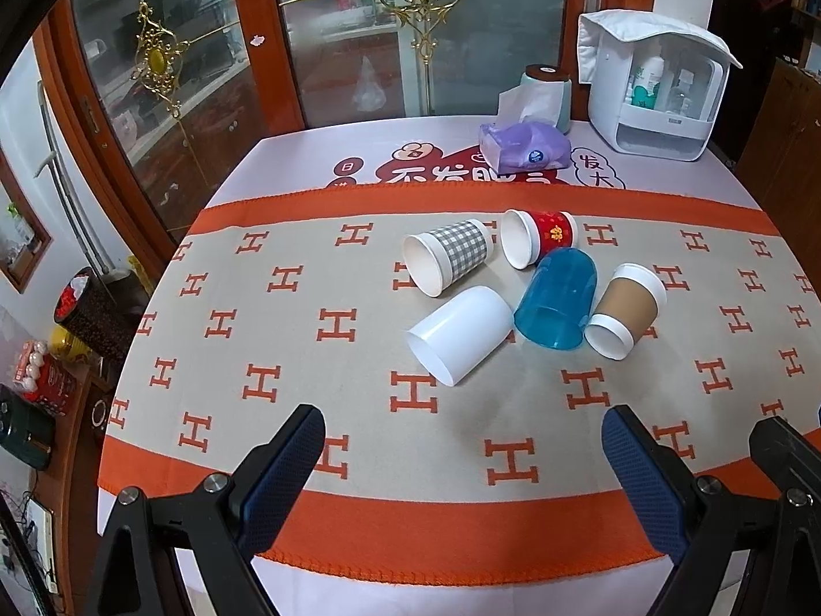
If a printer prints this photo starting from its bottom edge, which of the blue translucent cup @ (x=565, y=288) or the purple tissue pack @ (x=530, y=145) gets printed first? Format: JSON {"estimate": "the blue translucent cup"}
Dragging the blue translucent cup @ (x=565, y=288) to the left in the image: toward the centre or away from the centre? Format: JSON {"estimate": "toward the centre"}
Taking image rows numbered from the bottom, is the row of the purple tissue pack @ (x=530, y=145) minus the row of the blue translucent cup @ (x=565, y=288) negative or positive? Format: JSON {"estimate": "positive"}
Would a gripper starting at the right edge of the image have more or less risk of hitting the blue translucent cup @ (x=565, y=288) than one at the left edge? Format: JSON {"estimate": "more"}
